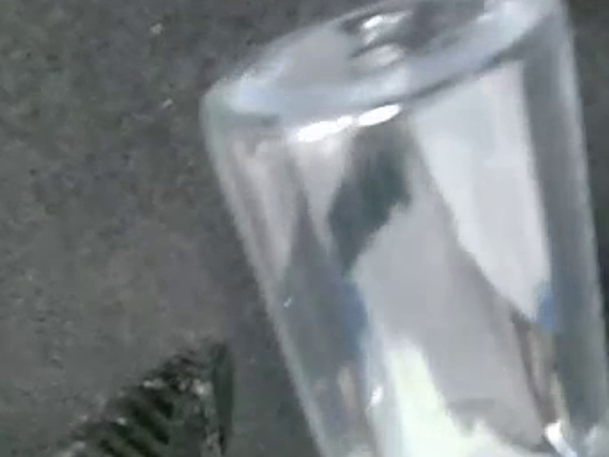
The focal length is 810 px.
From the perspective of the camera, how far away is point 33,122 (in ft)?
0.441

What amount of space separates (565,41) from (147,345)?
9.1 centimetres

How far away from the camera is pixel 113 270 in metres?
0.146

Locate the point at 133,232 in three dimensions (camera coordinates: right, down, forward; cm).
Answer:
(-3.0, 0.1, 14.1)

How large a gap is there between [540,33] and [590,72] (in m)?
0.014

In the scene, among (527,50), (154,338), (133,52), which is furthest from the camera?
(154,338)

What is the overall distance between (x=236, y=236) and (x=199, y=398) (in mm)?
32

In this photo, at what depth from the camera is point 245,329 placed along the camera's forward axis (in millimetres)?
147

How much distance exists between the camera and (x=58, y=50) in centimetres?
12.8

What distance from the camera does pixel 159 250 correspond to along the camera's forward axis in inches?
5.59

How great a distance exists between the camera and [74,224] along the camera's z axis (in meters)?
0.142

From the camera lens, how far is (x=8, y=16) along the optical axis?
0.126m

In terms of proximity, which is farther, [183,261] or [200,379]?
[183,261]

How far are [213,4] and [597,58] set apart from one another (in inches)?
2.18

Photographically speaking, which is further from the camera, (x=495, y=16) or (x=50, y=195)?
(x=50, y=195)

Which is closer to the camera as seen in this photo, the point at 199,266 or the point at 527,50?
the point at 527,50

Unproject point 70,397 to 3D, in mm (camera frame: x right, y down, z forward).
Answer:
(-47, 34, 162)

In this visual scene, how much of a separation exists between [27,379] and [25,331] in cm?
1.2

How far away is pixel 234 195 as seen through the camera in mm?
129

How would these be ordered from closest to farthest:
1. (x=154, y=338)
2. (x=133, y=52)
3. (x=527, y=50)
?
(x=527, y=50) < (x=133, y=52) < (x=154, y=338)

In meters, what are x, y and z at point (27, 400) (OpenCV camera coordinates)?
(-0.057, 0.035, 0.165)

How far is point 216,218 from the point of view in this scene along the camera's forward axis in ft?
0.448
